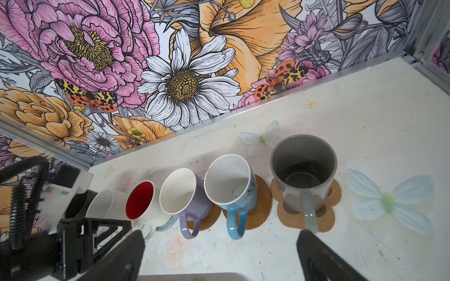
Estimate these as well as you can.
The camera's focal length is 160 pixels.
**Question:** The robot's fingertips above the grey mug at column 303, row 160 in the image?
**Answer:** No

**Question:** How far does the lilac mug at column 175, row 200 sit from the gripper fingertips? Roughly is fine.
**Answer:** ~27 cm

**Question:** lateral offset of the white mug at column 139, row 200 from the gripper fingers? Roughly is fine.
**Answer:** Left by 19 cm

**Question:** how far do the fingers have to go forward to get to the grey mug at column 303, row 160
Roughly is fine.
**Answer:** ~17 cm

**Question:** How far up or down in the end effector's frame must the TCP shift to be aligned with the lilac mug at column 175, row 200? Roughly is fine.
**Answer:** Down by 16 cm

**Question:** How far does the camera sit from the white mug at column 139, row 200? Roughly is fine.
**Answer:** ~38 cm

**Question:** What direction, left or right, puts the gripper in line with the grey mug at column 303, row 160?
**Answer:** Right

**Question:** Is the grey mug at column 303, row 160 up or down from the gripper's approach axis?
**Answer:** Down

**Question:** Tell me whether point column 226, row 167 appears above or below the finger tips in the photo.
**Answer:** Above

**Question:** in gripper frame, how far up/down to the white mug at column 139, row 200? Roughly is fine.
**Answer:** Down by 19 cm

